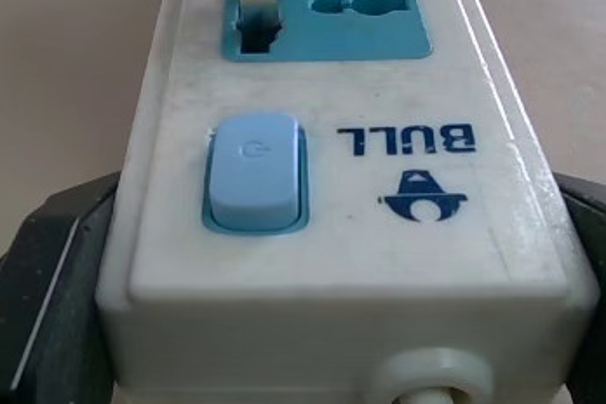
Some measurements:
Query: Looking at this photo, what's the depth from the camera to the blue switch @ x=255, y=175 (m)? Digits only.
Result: 0.085
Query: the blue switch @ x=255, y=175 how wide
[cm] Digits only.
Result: 1.3
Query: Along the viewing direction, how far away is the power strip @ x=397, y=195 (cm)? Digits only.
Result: 8.6
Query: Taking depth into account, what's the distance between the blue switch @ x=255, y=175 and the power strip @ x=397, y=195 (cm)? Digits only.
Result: 1.8
